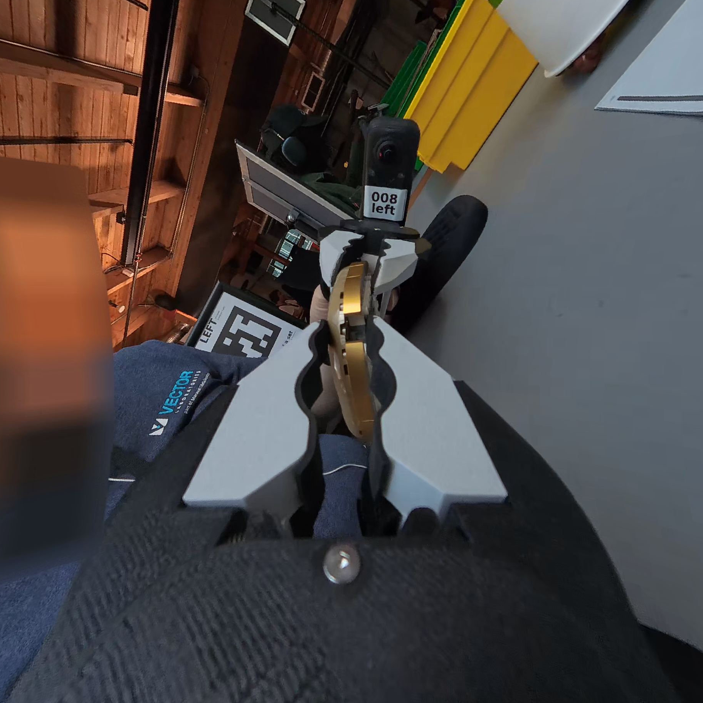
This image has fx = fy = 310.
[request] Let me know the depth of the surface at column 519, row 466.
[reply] 71 mm, roughly.
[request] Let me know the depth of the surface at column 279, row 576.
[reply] 49 mm, roughly.
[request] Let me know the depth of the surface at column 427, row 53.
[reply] 581 mm, roughly.
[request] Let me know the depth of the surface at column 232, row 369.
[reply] 451 mm, roughly.
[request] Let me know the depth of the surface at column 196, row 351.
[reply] 461 mm, roughly.
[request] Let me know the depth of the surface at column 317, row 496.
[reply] 280 mm, roughly.
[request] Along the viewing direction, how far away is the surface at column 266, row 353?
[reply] Looks like 928 mm.
